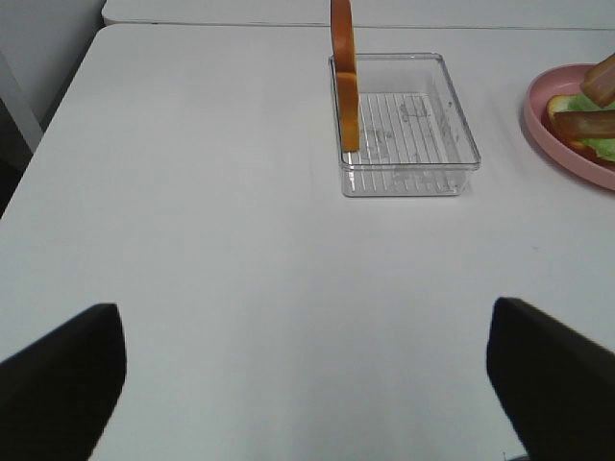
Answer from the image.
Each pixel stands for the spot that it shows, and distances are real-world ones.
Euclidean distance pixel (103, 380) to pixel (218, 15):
69.3 centimetres
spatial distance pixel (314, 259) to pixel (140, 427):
18.8 centimetres
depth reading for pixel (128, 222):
45.3 centimetres
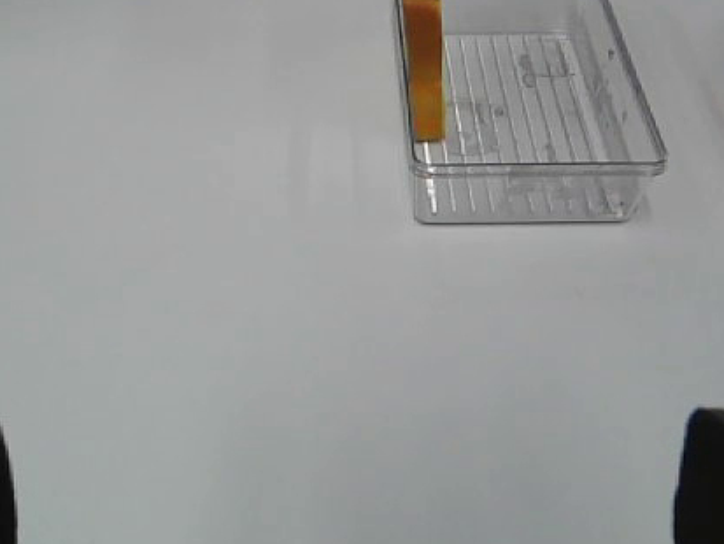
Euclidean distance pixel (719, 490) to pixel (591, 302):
34.4 centimetres
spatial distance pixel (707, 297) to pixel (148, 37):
38.6 centimetres
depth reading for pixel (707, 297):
45.1 centimetres
